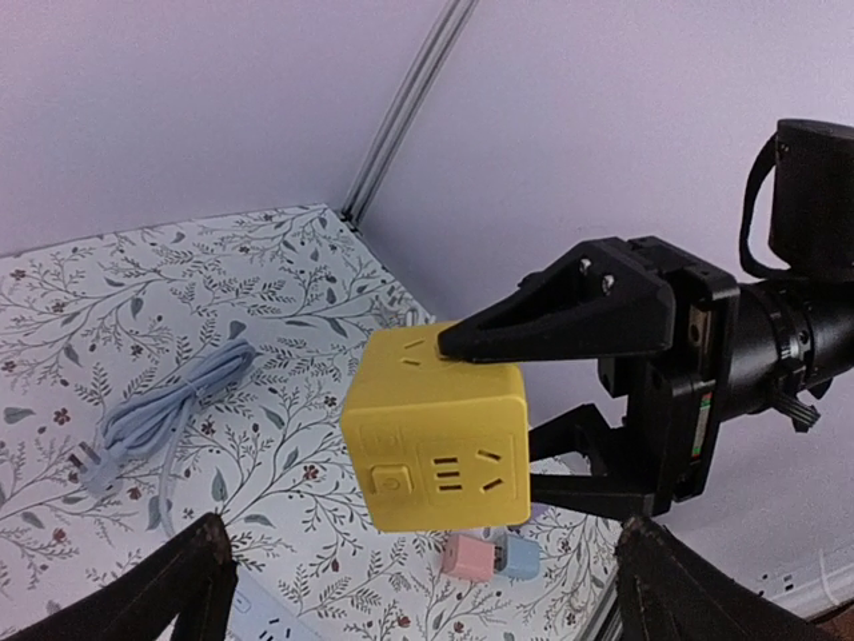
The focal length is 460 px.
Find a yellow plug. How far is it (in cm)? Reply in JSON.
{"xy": [434, 426], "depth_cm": 13.7}
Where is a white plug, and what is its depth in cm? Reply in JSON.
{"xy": [259, 617], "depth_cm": 26.9}
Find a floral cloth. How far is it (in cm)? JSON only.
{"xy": [108, 314], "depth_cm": 40.6}
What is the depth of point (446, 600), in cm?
37.2
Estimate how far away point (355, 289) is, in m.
0.631
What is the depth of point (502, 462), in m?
0.141
